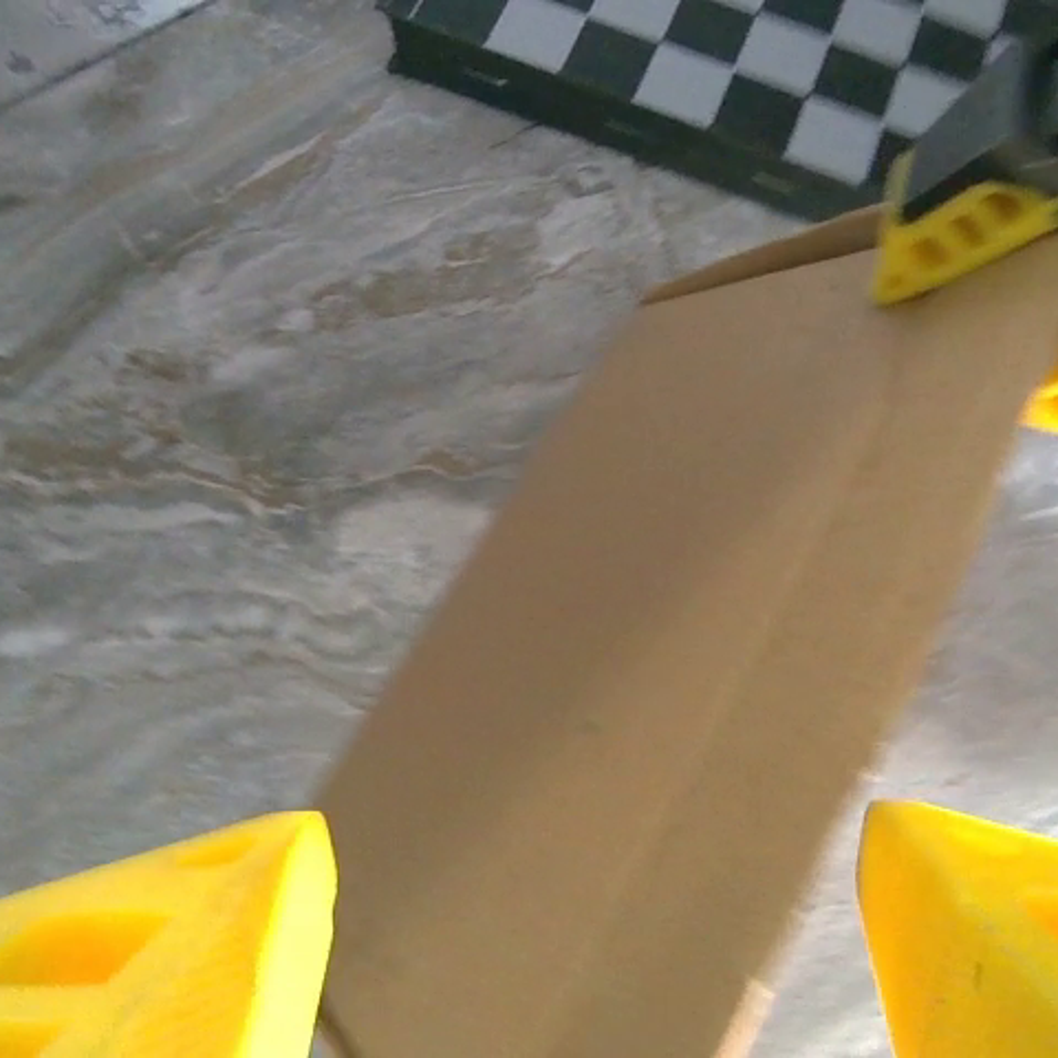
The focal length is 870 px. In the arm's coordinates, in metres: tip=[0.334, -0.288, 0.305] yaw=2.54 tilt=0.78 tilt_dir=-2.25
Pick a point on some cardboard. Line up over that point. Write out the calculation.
Cardboard: at (596, 781)
Going straight down, the gripper lands at: (557, 841)
Offset right in the image: about 0.009 m
Offset up in the image: about 0.013 m
Image right, in the arm's axes = (cos(yaw), sin(yaw)) = (cos(2.54), sin(2.54)) = (-0.824, 0.566)
Image up, in the arm's axes = (-sin(yaw), cos(yaw)) = (-0.566, -0.824)
Move = offset right * image right + offset up * image up = 0.009 * (-0.824, 0.566) + 0.013 * (-0.566, -0.824) = (-0.015, -0.006) m
New position = tip + move = (0.334, -0.288) + (-0.015, -0.006) = (0.319, -0.294) m
Distance to move = sqrt((-0.015)^2 + (-0.006)^2) = 0.016 m
Lined up before the move (within 0.02 m)? 0.016 < 0.02, so yes
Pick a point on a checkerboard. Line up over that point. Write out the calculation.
Checkerboard: at (821, 87)
Going straight down, the gripper lands at: (557, 841)
Offset right in the image: about 0.135 m
Offset up in the image: about 0.355 m
Image right, in the arm's axes = (cos(yaw), sin(yaw)) = (cos(2.54), sin(2.54)) = (-0.824, 0.566)
Image up, in the arm's axes = (-sin(yaw), cos(yaw)) = (-0.566, -0.824)
Move = offset right * image right + offset up * image up = 0.135 * (-0.824, 0.566) + 0.355 * (-0.566, -0.824) = (-0.312, -0.216) m
New position = tip + move = (0.334, -0.288) + (-0.312, -0.216) = (0.022, -0.504) m
Distance to move = sqrt((-0.312)^2 + (-0.216)^2) = 0.379 m
Lined up before the move (within 0.02 m)? 0.379 >= 0.02, so no
